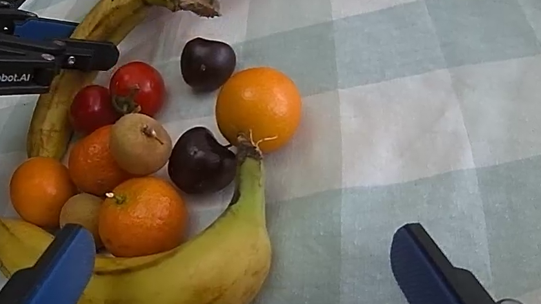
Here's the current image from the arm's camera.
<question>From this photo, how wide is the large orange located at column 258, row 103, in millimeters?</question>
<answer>35 mm.</answer>
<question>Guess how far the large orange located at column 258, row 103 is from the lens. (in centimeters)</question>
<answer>15.7 cm.</answer>
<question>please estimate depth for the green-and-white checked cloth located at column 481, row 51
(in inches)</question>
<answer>6.2 in.</answer>
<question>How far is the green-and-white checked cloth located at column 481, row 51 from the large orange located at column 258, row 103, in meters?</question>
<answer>0.108 m.</answer>
